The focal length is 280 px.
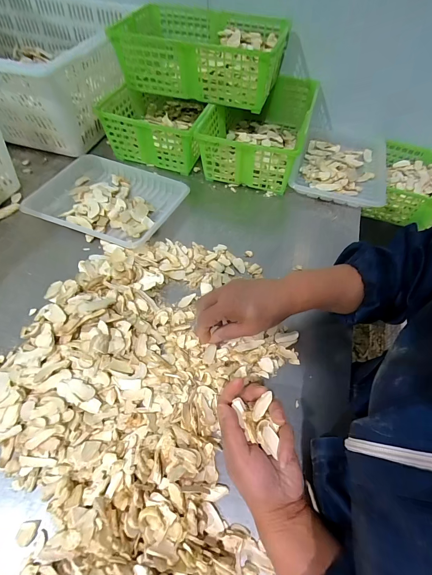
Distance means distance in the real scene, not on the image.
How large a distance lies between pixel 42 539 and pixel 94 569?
7.6cm

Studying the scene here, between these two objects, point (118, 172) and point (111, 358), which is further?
point (118, 172)

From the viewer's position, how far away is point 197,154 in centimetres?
69.9

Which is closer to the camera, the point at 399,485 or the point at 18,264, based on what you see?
the point at 399,485

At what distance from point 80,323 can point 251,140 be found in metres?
0.60

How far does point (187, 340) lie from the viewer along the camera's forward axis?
0.43 metres

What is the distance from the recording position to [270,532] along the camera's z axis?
0.866ft

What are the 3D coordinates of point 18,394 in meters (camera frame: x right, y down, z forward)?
(-0.247, 0.139, 0.366)

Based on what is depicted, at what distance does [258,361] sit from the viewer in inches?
15.89

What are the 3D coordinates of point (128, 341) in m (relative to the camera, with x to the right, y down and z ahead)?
(-0.121, 0.080, 0.406)

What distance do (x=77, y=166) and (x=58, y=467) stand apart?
584 millimetres

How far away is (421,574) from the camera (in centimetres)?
13.5

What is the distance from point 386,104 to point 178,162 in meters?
0.48

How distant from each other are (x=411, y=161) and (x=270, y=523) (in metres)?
0.91

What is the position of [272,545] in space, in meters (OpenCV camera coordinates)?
(0.057, 0.259, 0.260)

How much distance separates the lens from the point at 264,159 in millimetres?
585

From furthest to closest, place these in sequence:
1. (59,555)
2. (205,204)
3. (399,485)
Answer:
(205,204) → (59,555) → (399,485)

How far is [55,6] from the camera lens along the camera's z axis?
2.783ft

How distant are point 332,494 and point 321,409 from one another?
10.5 centimetres

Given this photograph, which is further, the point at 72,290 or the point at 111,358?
the point at 72,290

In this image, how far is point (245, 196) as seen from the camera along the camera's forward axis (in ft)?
2.13

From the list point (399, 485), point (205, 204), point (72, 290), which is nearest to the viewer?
point (399, 485)

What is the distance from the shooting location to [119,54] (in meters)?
0.67
